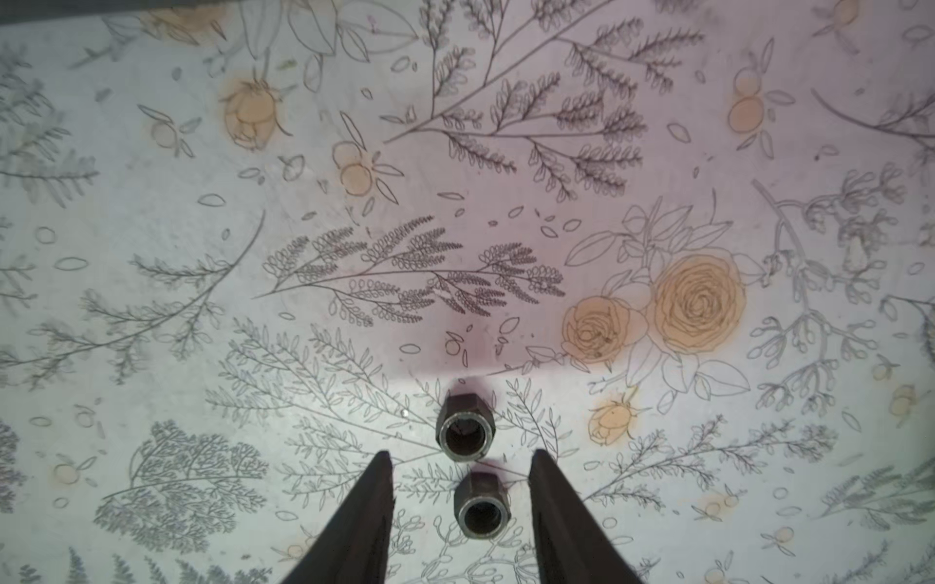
> Planning a pinch grasp on the hex nut seen at (465, 428): how wide is it (millimetres)?
Roughly 22 millimeters.
> Quick one: depth of the hex nut seen at (465, 428) (millimetres)?
Roughly 132 millimeters.
